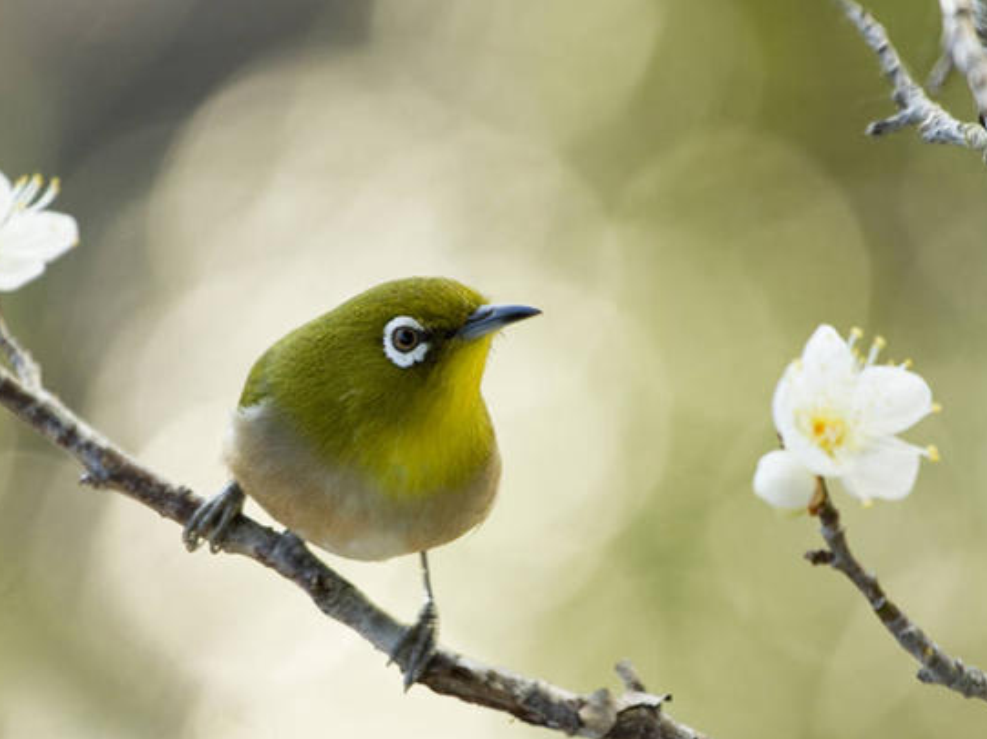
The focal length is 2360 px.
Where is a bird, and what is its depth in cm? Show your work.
Pixel: (373, 435)
Opposite edges: (314, 544), (446, 278)
Apparent size = √((446 − 314)² + (544 − 278)²) = 297 px
Actual size ≈ 4.9 cm
Depth = focal length × actual size ÷ apparent size = 2360 × 4.9 ÷ 297 = 38.9 cm
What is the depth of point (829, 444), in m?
0.317
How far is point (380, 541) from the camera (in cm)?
38.8
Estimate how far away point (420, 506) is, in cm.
39.0
